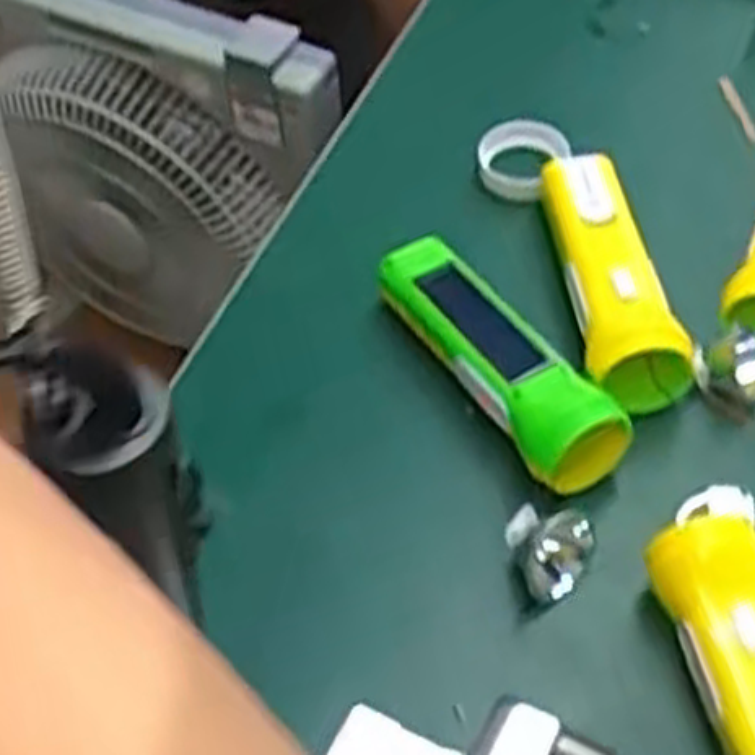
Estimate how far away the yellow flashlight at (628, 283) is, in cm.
69.5
